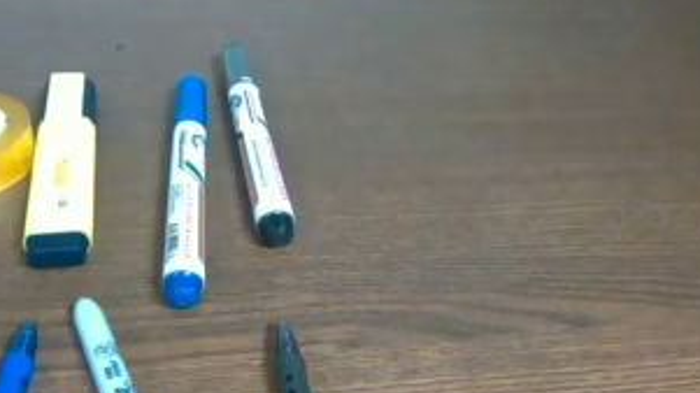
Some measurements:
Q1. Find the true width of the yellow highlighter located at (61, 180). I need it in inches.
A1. 1.0

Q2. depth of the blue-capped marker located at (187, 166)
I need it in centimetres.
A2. 32.4

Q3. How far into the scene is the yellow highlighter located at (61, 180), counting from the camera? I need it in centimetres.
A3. 31.0

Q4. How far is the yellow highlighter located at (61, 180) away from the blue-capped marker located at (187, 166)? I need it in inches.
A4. 2.0

